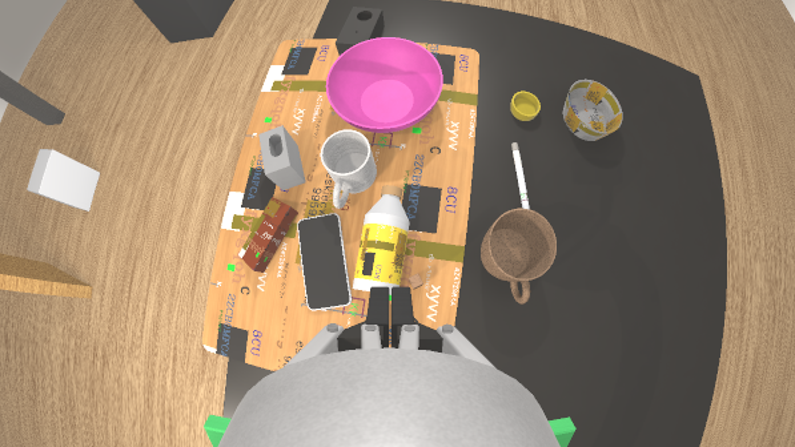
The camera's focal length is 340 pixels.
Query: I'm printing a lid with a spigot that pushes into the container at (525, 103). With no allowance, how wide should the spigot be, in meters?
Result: ~0.045 meters
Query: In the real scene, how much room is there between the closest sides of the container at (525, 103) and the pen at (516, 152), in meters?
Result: ~0.049 meters
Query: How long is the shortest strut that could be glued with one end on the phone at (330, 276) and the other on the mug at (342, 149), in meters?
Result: ~0.020 meters
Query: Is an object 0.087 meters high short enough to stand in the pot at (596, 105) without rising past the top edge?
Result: No
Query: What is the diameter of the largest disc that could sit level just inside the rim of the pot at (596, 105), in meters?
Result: ~0.105 meters
